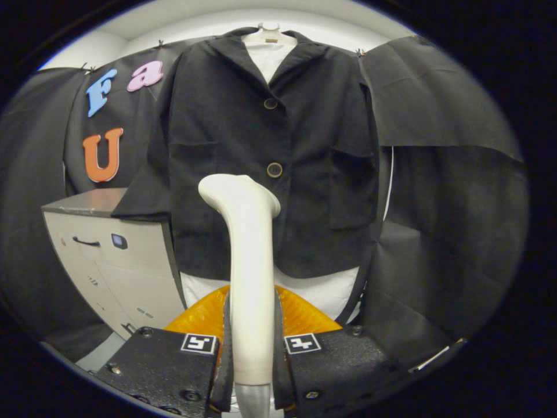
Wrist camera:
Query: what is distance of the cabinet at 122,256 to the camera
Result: Approx. 29.0cm
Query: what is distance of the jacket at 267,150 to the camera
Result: Approx. 27.4cm
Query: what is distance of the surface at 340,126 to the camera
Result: Approx. 29.5cm
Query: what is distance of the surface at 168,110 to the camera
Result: Approx. 28.2cm
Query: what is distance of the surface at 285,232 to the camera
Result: Approx. 30.1cm
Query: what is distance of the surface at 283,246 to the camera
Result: Approx. 30.0cm
